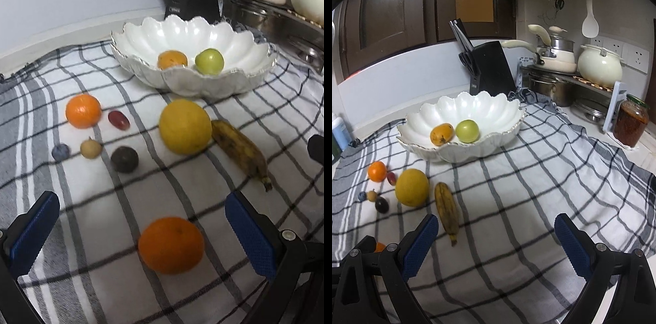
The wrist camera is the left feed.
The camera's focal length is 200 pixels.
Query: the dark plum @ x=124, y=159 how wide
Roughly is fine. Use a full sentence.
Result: A gripper closing on the dark plum @ x=124, y=159 needs an opening of about 3 cm.
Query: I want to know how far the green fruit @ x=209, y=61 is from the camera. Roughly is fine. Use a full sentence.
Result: In this image, the depth of the green fruit @ x=209, y=61 is roughly 27 cm.
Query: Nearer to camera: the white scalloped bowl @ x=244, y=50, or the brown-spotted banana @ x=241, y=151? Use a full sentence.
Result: Of the two, the white scalloped bowl @ x=244, y=50 and the brown-spotted banana @ x=241, y=151, the one nearest the camera is the brown-spotted banana.
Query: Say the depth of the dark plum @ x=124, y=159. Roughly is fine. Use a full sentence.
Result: The camera is separated from the dark plum @ x=124, y=159 by 20 cm.
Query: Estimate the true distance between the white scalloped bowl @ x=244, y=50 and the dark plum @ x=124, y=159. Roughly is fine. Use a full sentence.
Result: The Euclidean distance from the white scalloped bowl @ x=244, y=50 to the dark plum @ x=124, y=159 measures 34 cm.
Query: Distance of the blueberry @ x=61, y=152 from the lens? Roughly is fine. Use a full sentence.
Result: The range from the camera to the blueberry @ x=61, y=152 is 21 cm.
